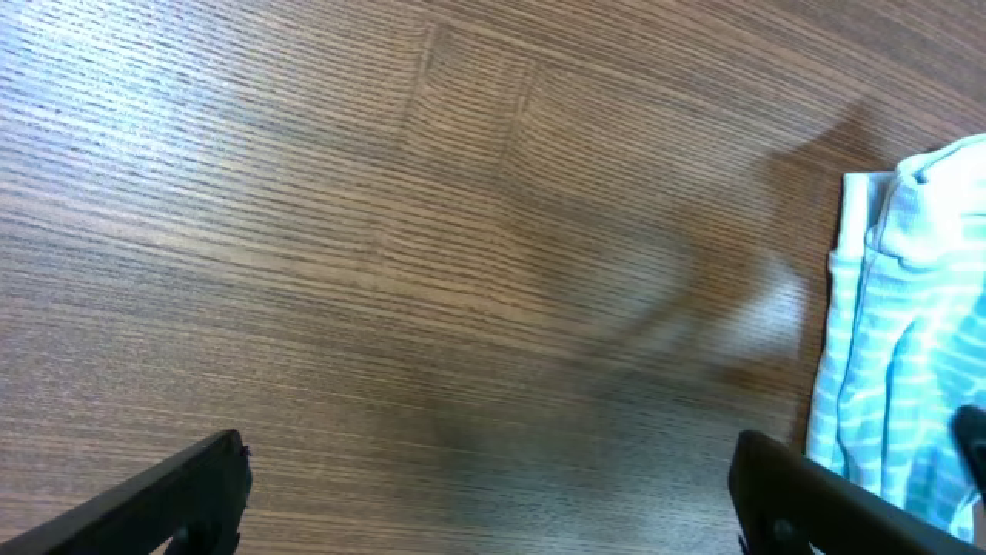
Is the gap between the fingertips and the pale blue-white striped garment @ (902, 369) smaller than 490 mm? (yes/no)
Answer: yes
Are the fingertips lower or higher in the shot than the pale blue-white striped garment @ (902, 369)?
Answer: lower
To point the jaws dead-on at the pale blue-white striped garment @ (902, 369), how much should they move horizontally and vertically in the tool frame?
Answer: right: 194 mm, down: 70 mm
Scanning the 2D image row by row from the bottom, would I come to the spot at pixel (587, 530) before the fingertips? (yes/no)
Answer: yes
